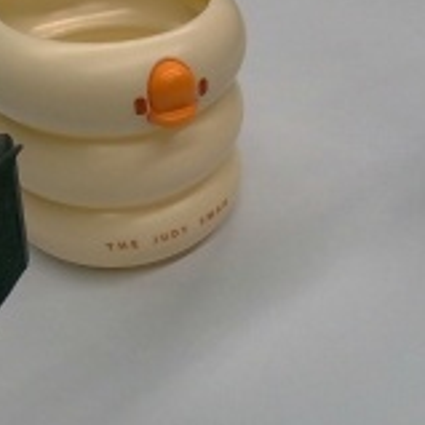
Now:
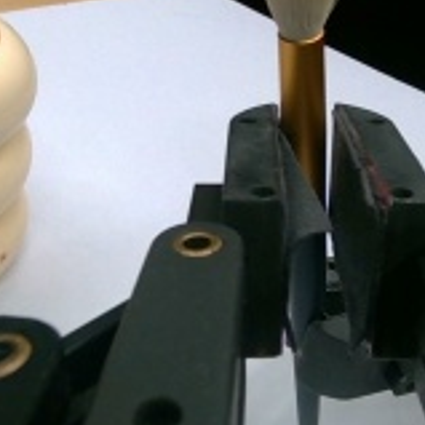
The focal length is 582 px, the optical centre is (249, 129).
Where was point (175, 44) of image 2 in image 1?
out of view
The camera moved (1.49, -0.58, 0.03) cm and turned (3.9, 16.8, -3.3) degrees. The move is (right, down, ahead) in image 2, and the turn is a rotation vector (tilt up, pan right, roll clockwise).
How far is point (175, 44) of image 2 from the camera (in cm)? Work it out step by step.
Match in image 1: out of view, so can't triangulate
Depth by eye: about 49.4 cm
